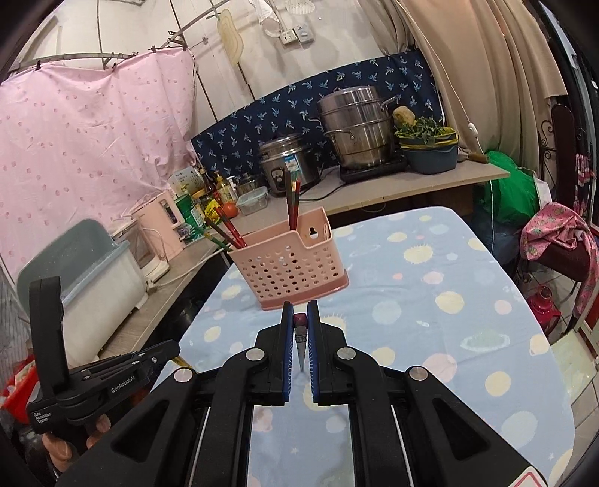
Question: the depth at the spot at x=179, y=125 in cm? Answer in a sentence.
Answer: The distance between the lens and the spot at x=179, y=125 is 108.1cm.

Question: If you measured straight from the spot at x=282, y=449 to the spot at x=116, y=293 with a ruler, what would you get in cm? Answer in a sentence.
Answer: Measured point to point, the spot at x=282, y=449 and the spot at x=116, y=293 are 53.7cm apart.

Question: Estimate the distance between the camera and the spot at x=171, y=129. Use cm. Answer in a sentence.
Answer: The distance between the lens and the spot at x=171, y=129 is 101.5cm.

